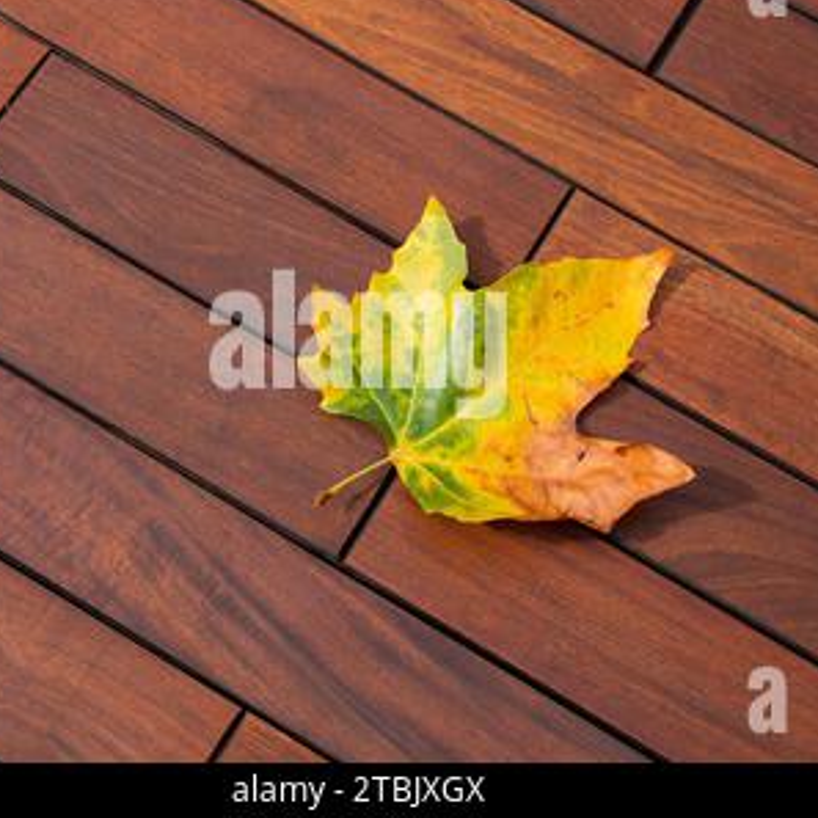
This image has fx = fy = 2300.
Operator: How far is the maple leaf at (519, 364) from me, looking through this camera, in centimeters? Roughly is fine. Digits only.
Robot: 101
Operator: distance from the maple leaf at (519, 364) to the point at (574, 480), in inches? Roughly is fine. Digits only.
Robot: 2
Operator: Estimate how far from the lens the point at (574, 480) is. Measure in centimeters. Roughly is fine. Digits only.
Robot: 100
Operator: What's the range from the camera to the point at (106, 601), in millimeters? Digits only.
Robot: 1007
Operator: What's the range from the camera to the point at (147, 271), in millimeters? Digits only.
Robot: 1056
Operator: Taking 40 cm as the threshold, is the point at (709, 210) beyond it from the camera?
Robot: yes
